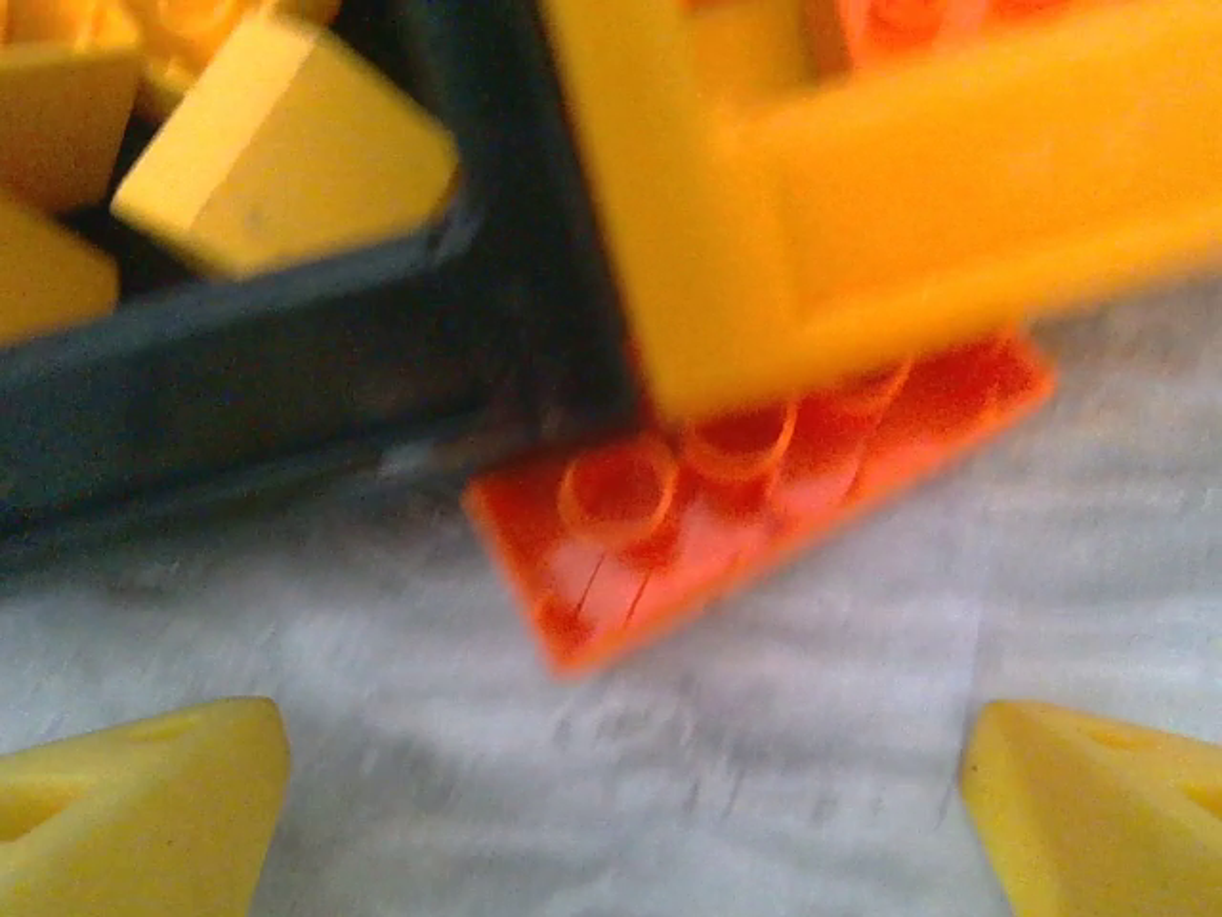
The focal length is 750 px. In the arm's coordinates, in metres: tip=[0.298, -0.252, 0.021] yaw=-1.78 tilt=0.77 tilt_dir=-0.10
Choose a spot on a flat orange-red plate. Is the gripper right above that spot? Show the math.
Flat orange-red plate: pixel (669, 528)
Spot straight below the gripper: (635, 739)
Offset right in the image ≈ 0.006 m
Offset up in the image ≈ 0.024 m
Image right, in the arm's axes = (cos(yaw), sin(yaw)) = (cos(-1.78), sin(-1.78)) = (-0.208, -0.978)
Image up, in the arm's axes = (-sin(yaw), cos(yaw)) = (0.978, -0.208)
Move = offset right * image right + offset up * image up = 0.006 * (-0.208, -0.978) + 0.024 * (0.978, -0.208) = (0.022, -0.011) m
Goal = tip + move = (0.298, -0.252) + (0.022, -0.011) = (0.320, -0.263) m
Length of the move = sqrt(0.022^2 + (-0.011)^2) = 0.025 m
Lined up (within 0.02 m)? 0.025 >= 0.02, so no
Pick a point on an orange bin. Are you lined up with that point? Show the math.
Orange bin: pixel (919, 170)
Spot straight below the gripper: (635, 739)
Offset right in the image ≈ 0.030 m
Offset up in the image ≈ 0.049 m
Image right, in the arm's axes = (cos(yaw), sin(yaw)) = (cos(-1.78), sin(-1.78)) = (-0.208, -0.978)
Image up, in the arm's axes = (-sin(yaw), cos(yaw)) = (0.978, -0.208)
Move = offset right * image right + offset up * image up = 0.030 * (-0.208, -0.978) + 0.049 * (0.978, -0.208) = (0.042, -0.040) m
Goal = tip + move = (0.298, -0.252) + (0.042, -0.040) = (0.340, -0.292) m
Length of the move = sqrt(0.042^2 + (-0.040)^2) = 0.058 m
Lined up (within 0.02 m)? 0.058 >= 0.02, so no
